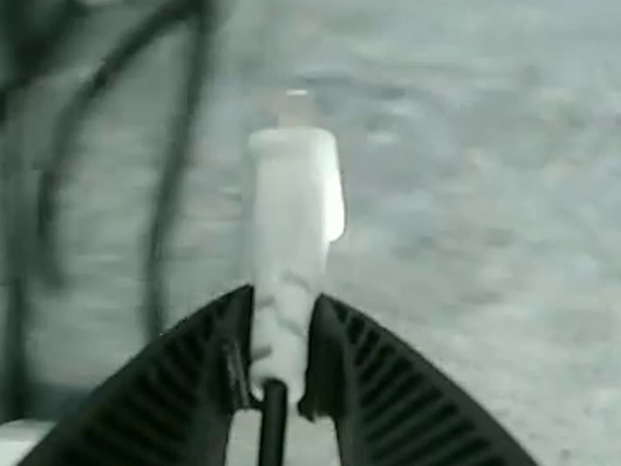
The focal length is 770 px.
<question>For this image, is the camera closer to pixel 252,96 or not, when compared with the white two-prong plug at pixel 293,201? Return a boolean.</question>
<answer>False</answer>
